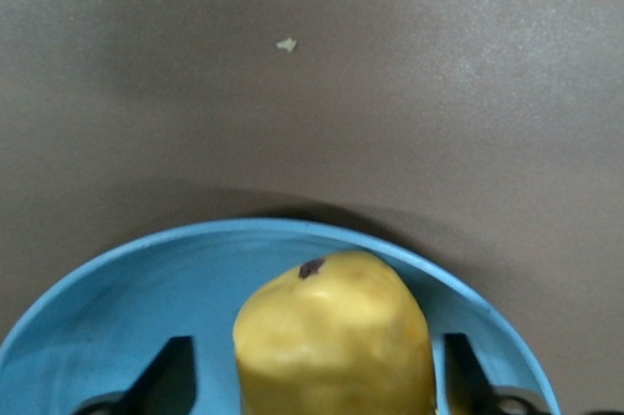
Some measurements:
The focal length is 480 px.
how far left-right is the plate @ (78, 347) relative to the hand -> 3.2 inches left.
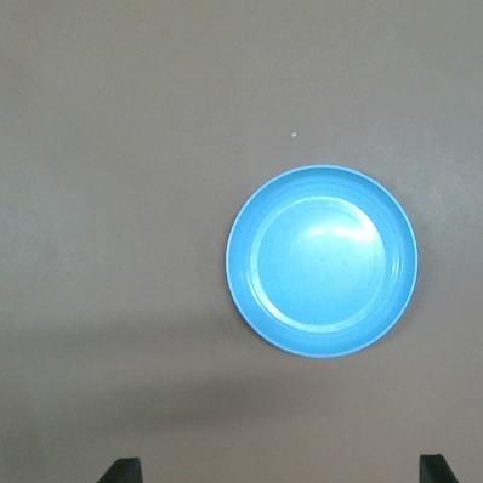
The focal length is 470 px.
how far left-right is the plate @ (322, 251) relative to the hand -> 1.0 inches right.
